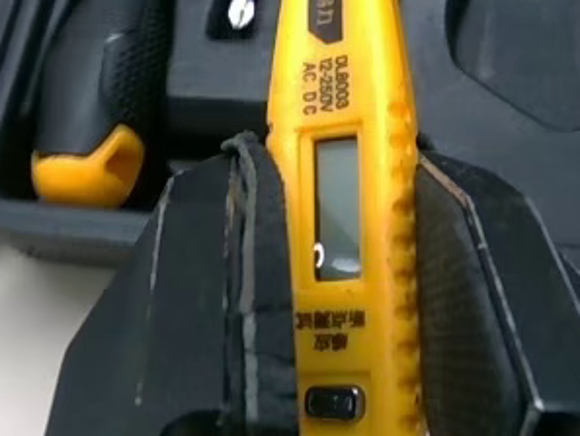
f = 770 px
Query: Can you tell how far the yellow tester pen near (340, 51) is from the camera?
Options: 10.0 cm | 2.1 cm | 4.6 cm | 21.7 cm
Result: 10.0 cm
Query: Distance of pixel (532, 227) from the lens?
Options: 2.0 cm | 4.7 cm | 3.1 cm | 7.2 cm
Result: 7.2 cm
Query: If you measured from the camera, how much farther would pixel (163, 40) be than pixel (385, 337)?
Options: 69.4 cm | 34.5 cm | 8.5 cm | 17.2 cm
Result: 8.5 cm
